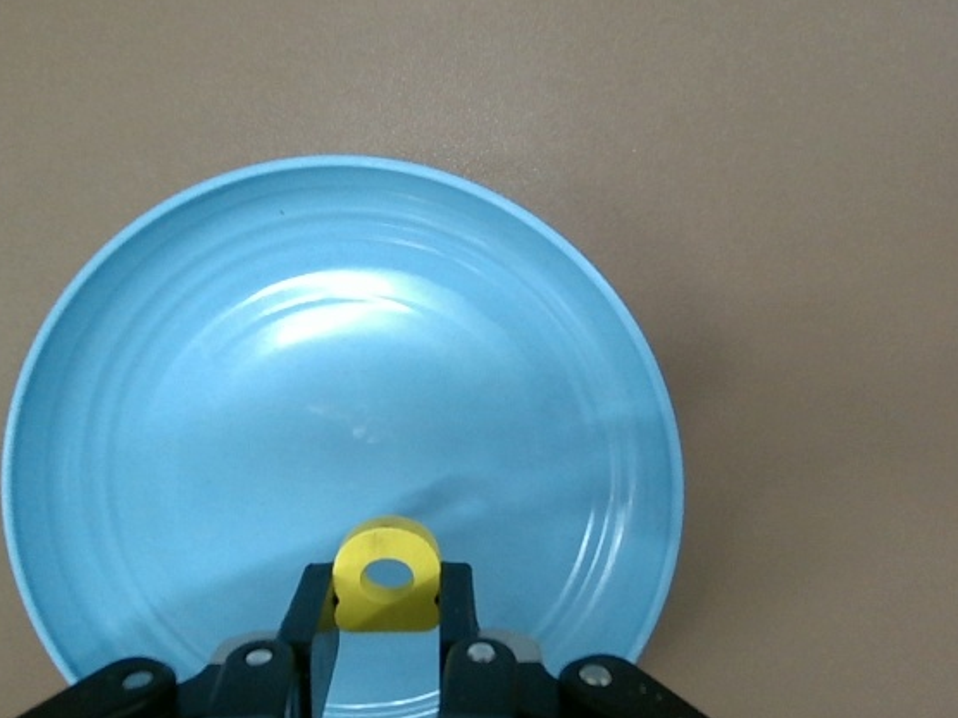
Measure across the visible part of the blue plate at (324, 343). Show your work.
Actual size ≈ 18.5 cm
Edge pixels: (9, 422), (669, 408)
Size in the image = √((669 - 9)² + (422 - 408)²) = 660 px
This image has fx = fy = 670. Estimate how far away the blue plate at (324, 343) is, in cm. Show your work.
Distance from the camera = focal length × actual size / size in the image = 670 × 18.5 / 660 = 18.8 cm
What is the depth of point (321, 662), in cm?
13.6
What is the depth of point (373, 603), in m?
0.146
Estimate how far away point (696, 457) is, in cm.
21.4
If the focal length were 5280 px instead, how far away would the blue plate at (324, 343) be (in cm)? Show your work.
Distance from the camera = focal length × actual size / size in the image = 5280 × 18.5 / 660 = 148.0 cm
